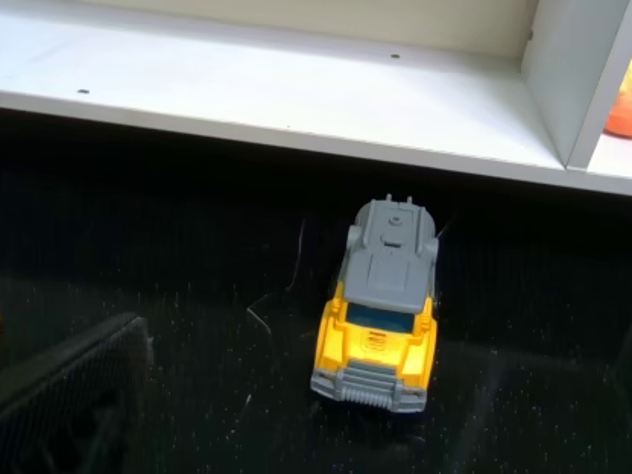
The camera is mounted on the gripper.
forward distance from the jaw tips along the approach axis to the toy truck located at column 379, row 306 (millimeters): 119
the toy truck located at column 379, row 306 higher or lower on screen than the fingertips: higher
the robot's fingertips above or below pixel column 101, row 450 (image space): above
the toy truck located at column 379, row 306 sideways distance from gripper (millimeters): right by 3
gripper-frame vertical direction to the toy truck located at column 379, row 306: down
